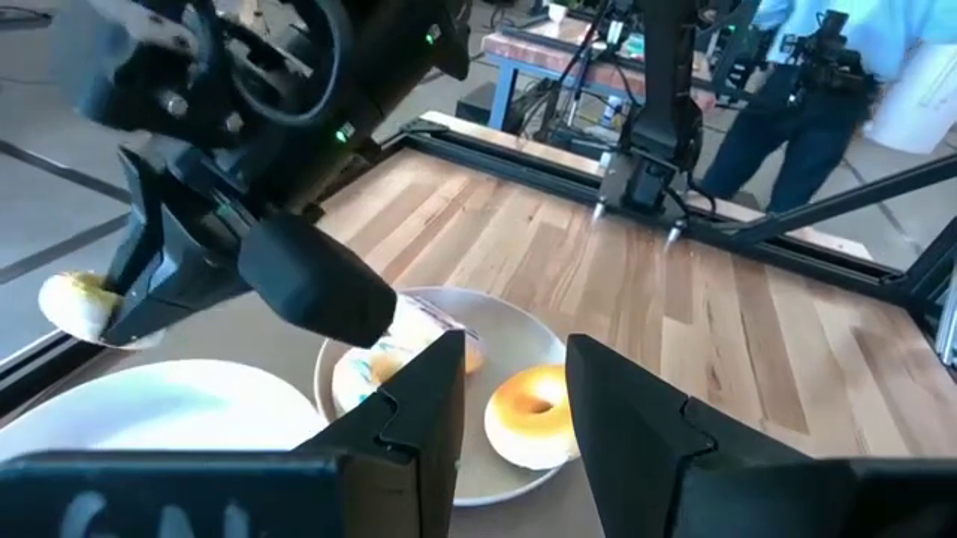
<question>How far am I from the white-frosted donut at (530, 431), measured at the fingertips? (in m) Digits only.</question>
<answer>0.219</answer>
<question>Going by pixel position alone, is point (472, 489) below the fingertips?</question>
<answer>yes</answer>
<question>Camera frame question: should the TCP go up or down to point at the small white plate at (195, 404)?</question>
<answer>down</answer>
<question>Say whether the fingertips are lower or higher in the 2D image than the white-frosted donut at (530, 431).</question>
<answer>higher</answer>
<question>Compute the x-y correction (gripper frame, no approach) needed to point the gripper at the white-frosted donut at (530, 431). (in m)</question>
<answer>0.020 to the right, then 0.145 down</answer>
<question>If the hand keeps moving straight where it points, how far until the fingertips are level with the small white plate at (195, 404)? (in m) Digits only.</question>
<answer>0.181</answer>
